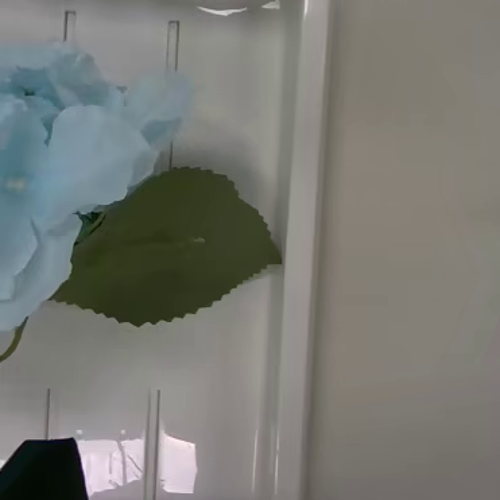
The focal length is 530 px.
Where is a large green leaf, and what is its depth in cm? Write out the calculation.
Pixel: (171, 244)
Endpoints: (78, 305), (244, 202)
Size in pixels = √((244 - 78)² + (305 - 202)²) = 195 px
Actual size ≈ 9.2 cm
Distance from the camera = focal length · actual size / size in pixels = 530 · 9.2 / 195 = 25.0 cm
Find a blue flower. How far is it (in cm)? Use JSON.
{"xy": [61, 140], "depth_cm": 15.5}
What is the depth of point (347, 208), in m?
0.279
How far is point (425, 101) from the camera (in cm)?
28.4
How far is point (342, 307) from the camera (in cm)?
28.0
